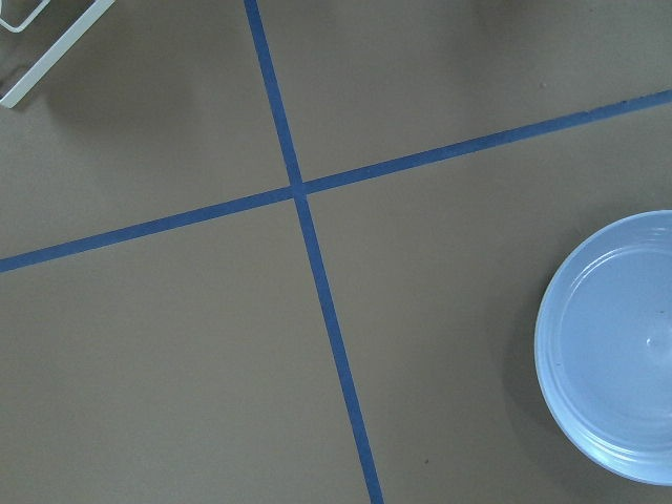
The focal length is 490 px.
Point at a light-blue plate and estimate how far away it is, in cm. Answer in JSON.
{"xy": [620, 347], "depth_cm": 37.6}
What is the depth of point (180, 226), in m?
0.381
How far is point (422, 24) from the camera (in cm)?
38.1
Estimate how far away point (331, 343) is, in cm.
38.0
